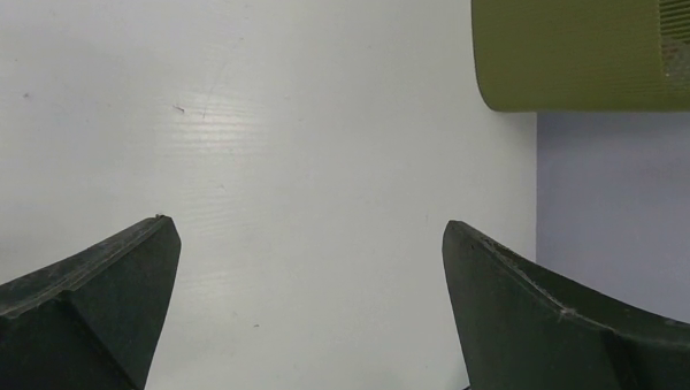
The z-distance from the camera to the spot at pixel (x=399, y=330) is 52 cm.
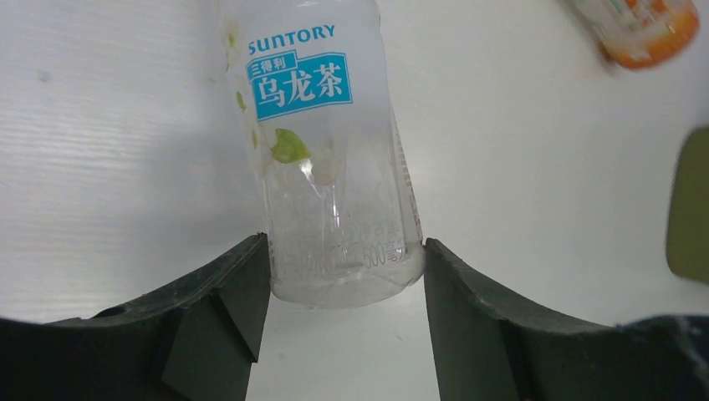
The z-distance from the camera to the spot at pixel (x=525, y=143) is 32 cm.
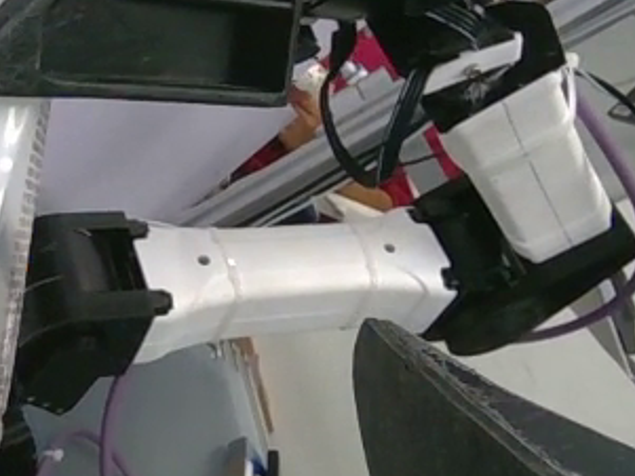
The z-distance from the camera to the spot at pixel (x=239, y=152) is 91 cm.
